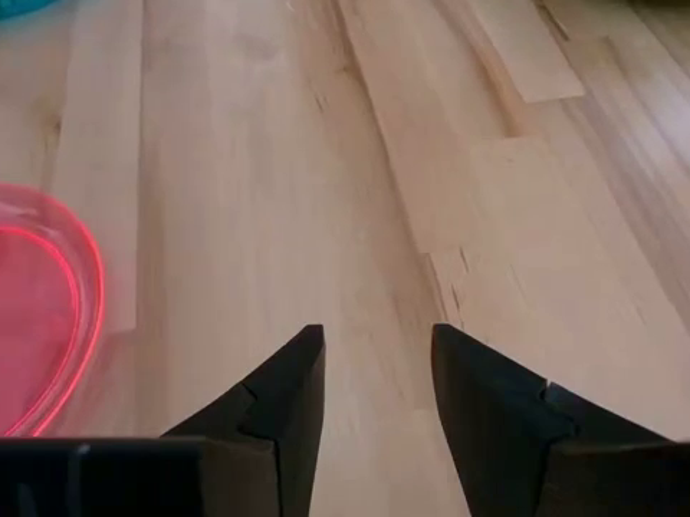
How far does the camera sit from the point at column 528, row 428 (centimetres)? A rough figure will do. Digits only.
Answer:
6
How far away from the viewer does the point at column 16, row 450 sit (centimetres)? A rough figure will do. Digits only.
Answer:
3
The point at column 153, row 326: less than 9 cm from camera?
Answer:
no
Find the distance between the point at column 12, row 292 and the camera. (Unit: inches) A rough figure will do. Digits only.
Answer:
8
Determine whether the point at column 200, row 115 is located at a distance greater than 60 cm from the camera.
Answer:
no
